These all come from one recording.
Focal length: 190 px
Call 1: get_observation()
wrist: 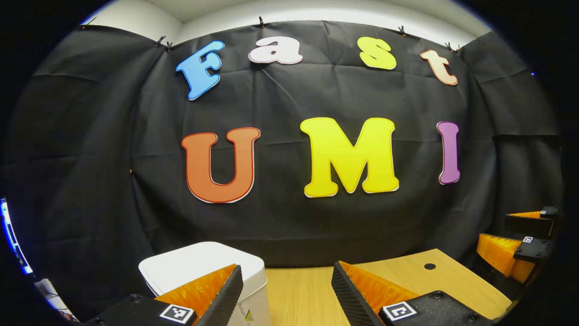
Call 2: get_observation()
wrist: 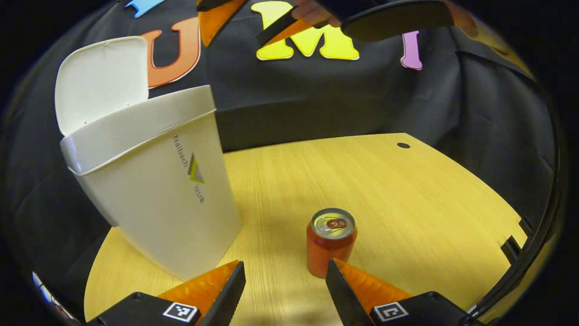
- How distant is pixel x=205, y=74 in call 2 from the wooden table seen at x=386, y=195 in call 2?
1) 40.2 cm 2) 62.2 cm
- 2) 62.2 cm
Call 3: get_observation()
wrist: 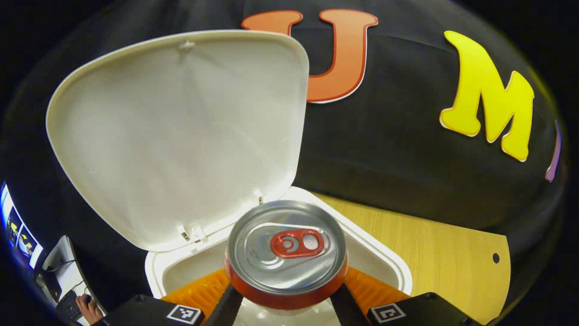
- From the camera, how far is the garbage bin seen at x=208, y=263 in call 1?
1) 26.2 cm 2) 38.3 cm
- 1) 26.2 cm
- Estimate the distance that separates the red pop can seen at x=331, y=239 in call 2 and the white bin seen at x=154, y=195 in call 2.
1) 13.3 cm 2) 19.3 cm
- 2) 19.3 cm
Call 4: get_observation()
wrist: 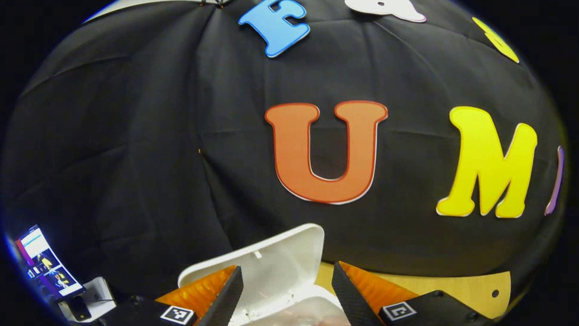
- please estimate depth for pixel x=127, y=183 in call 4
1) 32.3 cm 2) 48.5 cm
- 2) 48.5 cm
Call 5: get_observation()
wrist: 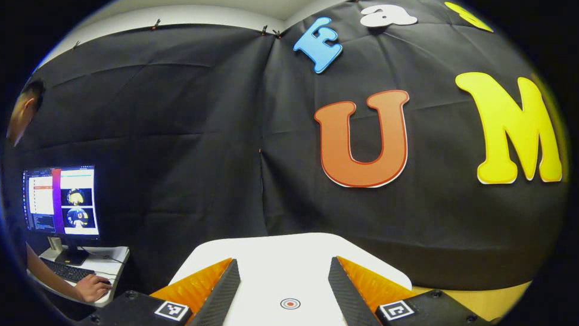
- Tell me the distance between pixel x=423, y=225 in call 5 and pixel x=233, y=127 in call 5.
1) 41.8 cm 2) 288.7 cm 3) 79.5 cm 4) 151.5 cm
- 3) 79.5 cm
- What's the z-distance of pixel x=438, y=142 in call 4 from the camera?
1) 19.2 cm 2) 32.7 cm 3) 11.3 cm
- 2) 32.7 cm
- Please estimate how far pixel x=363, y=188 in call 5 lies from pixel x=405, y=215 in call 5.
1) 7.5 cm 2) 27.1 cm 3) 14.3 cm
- 3) 14.3 cm
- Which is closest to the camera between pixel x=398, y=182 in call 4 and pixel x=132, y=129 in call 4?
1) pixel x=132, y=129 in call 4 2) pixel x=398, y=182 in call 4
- 2) pixel x=398, y=182 in call 4
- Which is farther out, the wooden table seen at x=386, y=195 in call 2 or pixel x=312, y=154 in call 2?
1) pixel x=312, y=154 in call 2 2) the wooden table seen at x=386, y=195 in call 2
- 1) pixel x=312, y=154 in call 2
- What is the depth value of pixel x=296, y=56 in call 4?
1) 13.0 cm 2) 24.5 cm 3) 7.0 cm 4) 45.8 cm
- 4) 45.8 cm
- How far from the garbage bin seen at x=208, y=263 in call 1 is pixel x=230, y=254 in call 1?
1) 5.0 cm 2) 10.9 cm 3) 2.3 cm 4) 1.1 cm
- 1) 5.0 cm
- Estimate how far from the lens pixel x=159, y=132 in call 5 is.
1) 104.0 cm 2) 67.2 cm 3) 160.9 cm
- 2) 67.2 cm
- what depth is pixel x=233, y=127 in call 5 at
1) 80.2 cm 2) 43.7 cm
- 1) 80.2 cm
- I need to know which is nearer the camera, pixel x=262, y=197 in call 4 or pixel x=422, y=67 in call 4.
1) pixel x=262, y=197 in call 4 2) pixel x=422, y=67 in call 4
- 2) pixel x=422, y=67 in call 4
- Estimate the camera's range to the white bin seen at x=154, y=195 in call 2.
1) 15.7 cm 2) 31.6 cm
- 1) 15.7 cm
